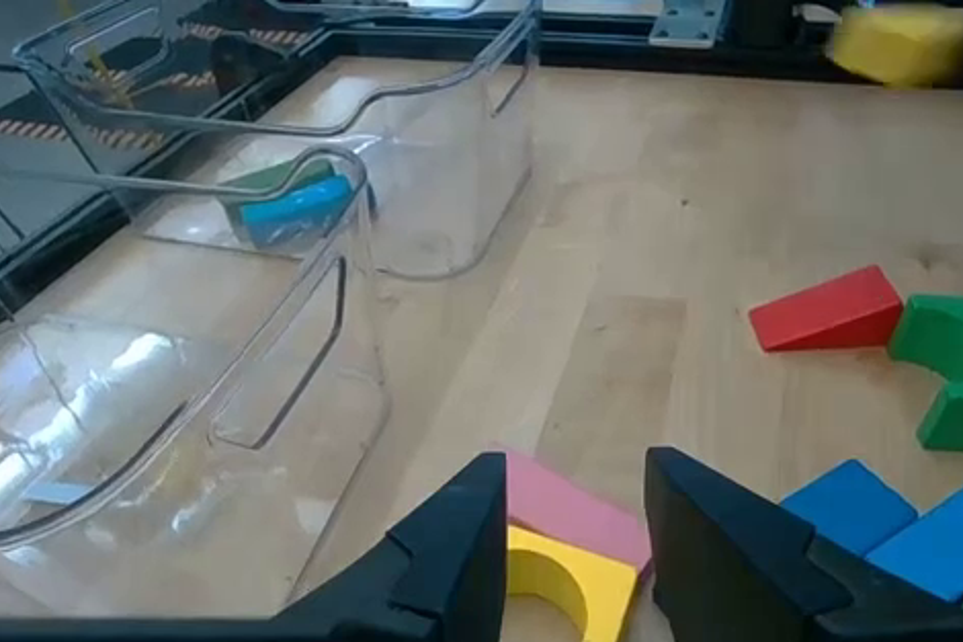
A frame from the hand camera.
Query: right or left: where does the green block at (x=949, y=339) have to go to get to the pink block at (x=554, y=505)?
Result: left
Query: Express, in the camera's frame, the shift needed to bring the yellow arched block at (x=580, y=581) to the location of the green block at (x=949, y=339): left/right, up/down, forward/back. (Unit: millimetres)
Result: 161 mm to the right / 75 mm up / 79 mm forward
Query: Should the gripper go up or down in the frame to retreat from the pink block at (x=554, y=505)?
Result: up
